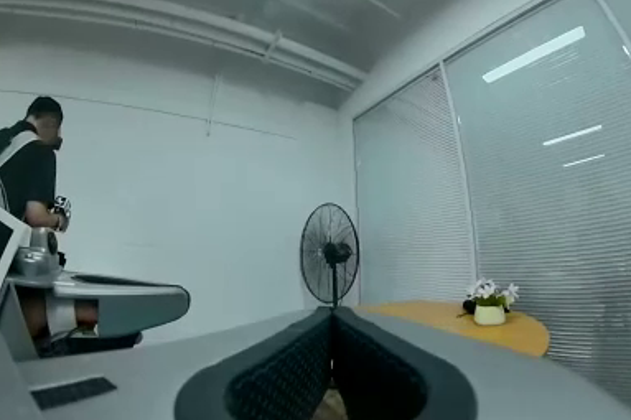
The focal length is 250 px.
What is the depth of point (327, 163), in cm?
250.1
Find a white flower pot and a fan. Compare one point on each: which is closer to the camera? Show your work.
White flower pot: pixel (486, 315), depth: about 84.4 cm
Fan: pixel (330, 251), depth: about 190.1 cm
Comparison: 84.4 < 190.1
Closer to the camera: white flower pot
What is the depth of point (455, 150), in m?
1.539
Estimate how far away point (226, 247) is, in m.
1.845
